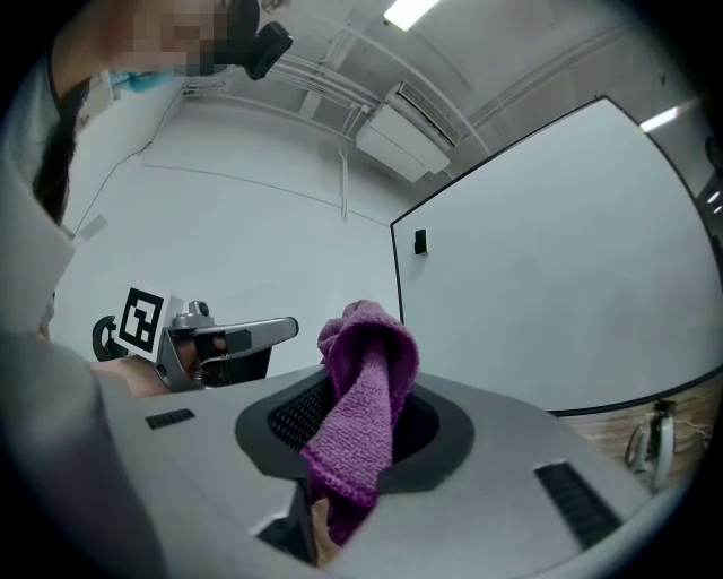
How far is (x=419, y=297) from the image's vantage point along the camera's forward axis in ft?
2.312

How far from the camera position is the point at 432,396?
0.217 feet

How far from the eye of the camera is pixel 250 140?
1.033 metres

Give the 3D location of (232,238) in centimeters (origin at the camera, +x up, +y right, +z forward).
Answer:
(26.7, -73.1, 83.8)

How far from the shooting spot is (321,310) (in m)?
1.026

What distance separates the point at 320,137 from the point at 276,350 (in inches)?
80.91

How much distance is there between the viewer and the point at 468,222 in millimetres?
552

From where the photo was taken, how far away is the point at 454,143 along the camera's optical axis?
1.310 metres

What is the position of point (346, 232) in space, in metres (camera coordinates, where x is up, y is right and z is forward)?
(0.408, -0.094, 1.306)

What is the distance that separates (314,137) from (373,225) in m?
1.179

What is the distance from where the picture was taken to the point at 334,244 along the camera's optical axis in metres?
1.215

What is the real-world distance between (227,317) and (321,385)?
92.4 centimetres

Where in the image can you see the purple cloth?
[359,413]

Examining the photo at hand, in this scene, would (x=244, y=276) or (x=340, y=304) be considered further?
(x=340, y=304)

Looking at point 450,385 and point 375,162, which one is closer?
point 450,385

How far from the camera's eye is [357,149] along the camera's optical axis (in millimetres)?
1676

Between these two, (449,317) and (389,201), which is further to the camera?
(389,201)

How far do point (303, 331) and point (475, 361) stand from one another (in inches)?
32.97
